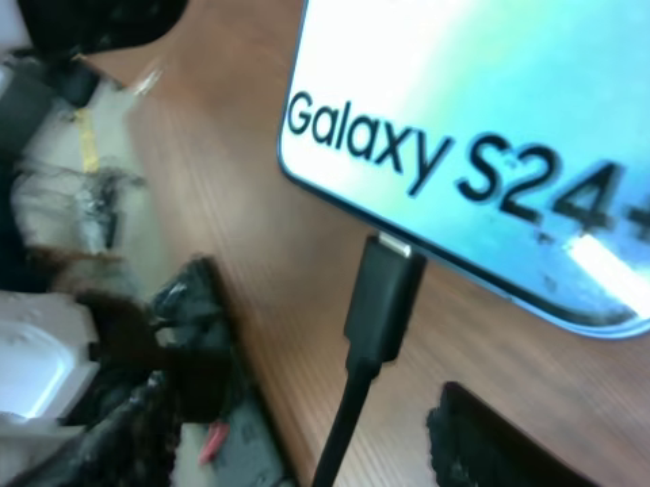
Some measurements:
Question: Vertically, in the gripper's view, how far is the phone at (516, 127) from the jaws' center line? Report lengths in inches.
Answer: Up 2.4in

Question: Give the depth of the phone at (516, 127) relative to the camera. Report lengths in inches.
Answer: 2.0in

Question: How much lateral travel brings the tool tip in line with the phone at (516, 127)? Report lengths in inches.
Answer: Right 1.0in

